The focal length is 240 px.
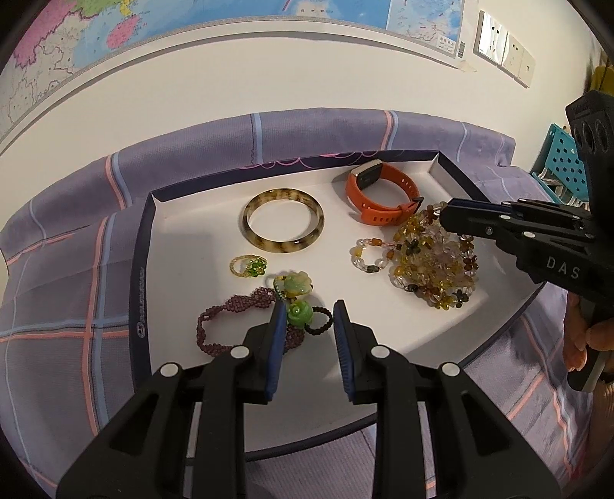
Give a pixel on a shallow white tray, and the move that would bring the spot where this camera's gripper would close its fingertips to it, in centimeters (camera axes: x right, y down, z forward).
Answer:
(184, 245), offset (-9.2, -3.6, 2.8)

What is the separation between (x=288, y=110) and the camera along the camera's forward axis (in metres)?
0.230

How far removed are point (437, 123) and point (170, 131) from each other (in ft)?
1.174

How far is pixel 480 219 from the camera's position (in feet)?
0.398

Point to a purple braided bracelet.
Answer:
(230, 318)

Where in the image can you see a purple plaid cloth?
[69,268]

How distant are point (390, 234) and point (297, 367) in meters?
0.121

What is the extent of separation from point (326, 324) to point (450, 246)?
103 millimetres

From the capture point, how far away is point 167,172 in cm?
21.0

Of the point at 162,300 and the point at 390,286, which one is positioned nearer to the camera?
the point at 162,300

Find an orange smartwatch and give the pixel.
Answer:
[378,195]

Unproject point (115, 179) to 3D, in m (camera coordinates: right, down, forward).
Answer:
(-0.210, -0.075, 0.185)

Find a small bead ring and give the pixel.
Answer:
(368, 257)

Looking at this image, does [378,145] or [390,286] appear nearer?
[390,286]

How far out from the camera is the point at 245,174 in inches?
7.11

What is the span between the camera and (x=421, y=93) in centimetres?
25.3

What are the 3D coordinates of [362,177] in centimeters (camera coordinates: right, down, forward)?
(4.7, -6.1, 19.5)

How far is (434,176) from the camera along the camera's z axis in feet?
0.785

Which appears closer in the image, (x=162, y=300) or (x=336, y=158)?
(x=162, y=300)

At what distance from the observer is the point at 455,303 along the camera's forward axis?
0.139m

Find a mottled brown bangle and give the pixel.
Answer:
(283,220)

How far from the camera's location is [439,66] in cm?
22.1
